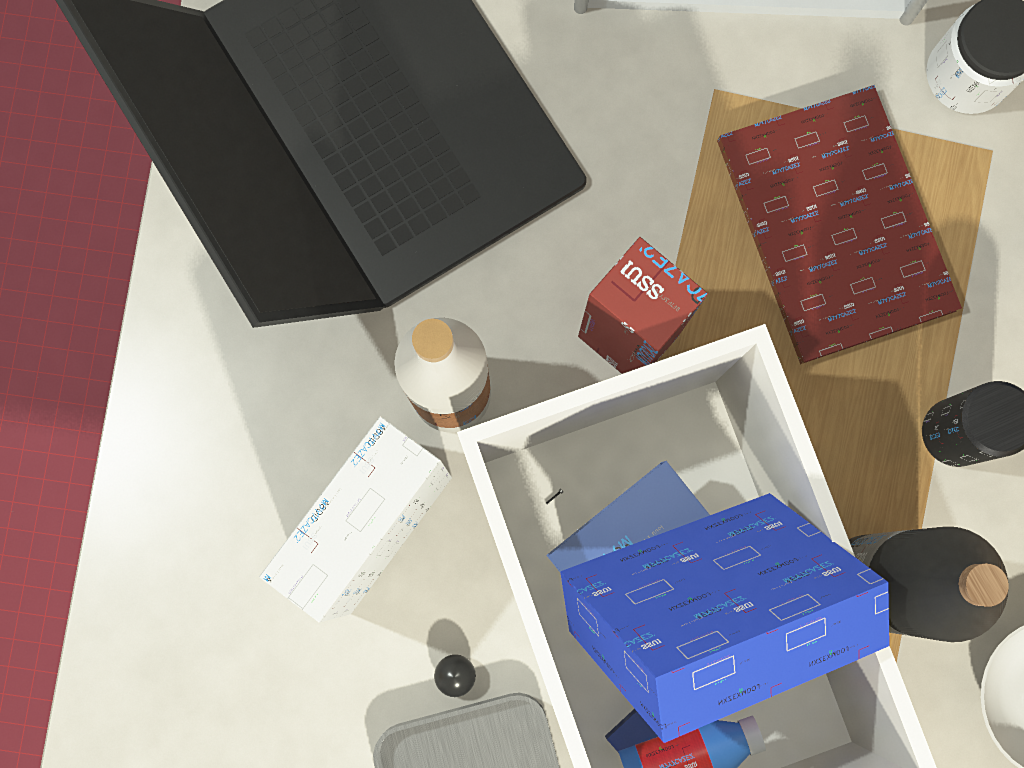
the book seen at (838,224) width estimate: 16.4 cm
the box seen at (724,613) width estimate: 21.0 cm
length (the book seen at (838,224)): 23.6 cm
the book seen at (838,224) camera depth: 127.6 cm
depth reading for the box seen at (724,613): 97.1 cm
